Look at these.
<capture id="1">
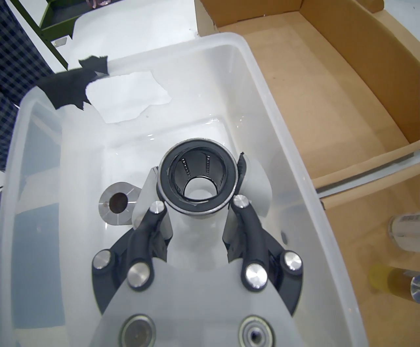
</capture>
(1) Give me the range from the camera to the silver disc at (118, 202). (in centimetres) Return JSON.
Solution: {"estimate_cm": 14.1}
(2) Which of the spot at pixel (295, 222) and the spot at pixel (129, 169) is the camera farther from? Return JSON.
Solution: {"estimate": "spot at pixel (129, 169)"}
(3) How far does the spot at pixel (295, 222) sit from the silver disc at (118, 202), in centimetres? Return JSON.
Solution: {"estimate_cm": 14.1}
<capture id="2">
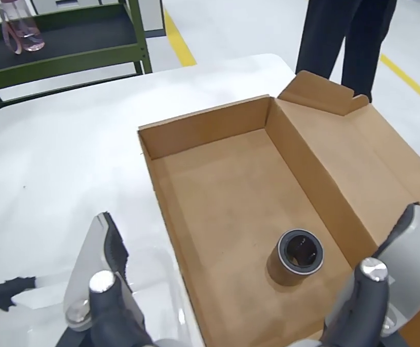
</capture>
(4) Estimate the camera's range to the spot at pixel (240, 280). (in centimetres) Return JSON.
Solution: {"estimate_cm": 29.6}
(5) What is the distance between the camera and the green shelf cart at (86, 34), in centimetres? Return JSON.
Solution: {"estimate_cm": 99.1}
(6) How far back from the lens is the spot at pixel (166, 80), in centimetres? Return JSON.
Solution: {"estimate_cm": 52.5}
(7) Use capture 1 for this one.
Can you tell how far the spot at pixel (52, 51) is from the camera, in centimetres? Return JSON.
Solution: {"estimate_cm": 65.9}
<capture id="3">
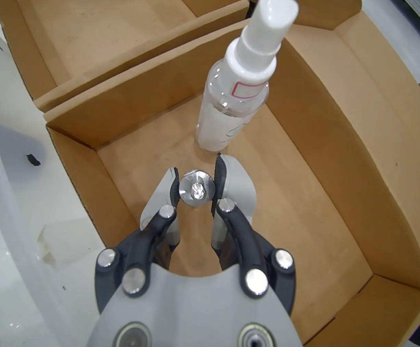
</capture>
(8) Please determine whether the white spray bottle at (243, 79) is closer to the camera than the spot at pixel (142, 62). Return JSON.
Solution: {"estimate": true}
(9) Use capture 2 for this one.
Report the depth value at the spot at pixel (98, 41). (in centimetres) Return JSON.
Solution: {"estimate_cm": 95.9}
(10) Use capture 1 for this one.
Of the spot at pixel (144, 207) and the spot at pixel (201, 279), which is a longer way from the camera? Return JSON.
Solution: {"estimate": "spot at pixel (144, 207)"}
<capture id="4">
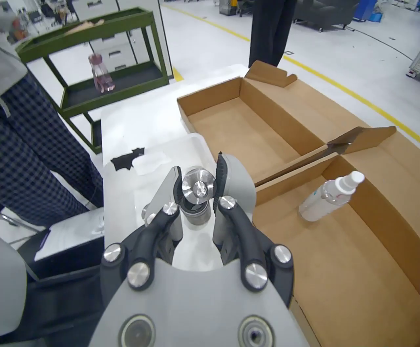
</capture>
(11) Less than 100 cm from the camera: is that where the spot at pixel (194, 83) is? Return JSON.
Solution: {"estimate": true}
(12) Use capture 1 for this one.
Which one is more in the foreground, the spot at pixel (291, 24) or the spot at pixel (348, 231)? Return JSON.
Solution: {"estimate": "spot at pixel (348, 231)"}
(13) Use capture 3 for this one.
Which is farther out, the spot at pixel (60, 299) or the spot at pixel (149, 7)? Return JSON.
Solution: {"estimate": "spot at pixel (149, 7)"}
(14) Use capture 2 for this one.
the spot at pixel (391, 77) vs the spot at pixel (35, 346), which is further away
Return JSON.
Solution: {"estimate": "spot at pixel (391, 77)"}
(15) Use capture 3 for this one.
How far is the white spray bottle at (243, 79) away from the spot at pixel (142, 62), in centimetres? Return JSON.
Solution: {"estimate_cm": 10.1}
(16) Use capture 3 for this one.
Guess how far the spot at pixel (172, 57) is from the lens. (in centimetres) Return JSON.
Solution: {"estimate_cm": 12.5}
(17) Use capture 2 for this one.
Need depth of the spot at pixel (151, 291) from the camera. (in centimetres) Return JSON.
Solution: {"estimate_cm": 29.8}
